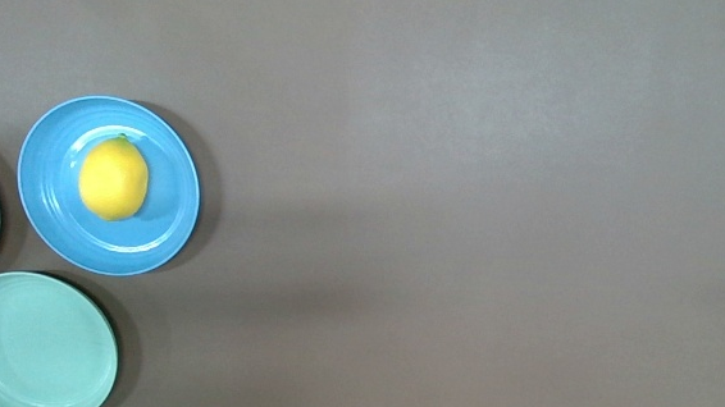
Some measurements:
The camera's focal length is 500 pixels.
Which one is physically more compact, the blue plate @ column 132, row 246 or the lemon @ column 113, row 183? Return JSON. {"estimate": "lemon"}
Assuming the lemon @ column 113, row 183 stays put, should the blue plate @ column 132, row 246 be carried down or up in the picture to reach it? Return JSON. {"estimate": "up"}
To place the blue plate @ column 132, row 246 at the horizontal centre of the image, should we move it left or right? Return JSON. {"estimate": "right"}
